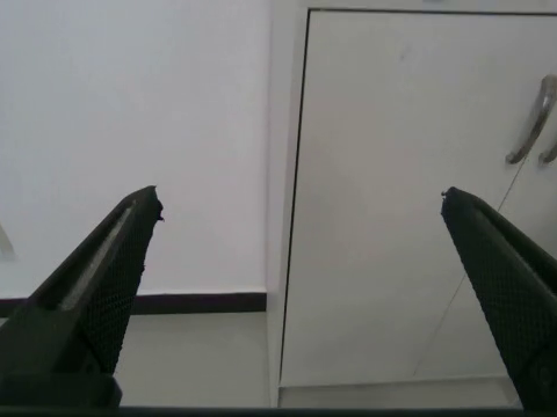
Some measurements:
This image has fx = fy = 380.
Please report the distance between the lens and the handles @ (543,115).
0.309 m

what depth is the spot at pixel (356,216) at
0.366 m

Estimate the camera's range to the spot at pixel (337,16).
0.252 m

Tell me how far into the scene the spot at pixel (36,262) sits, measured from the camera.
0.677 m

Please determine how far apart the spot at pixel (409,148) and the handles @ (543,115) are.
0.110 m

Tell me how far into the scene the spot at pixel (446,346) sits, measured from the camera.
0.552 m

